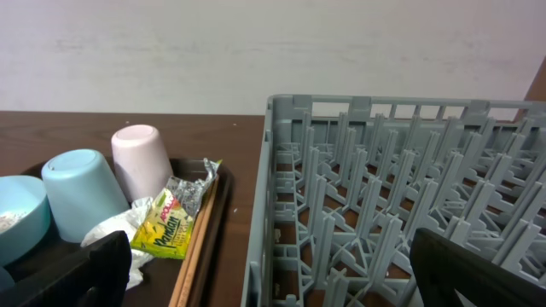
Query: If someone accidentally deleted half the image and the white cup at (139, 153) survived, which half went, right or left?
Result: Right.
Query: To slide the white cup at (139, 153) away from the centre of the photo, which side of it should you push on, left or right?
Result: Right.
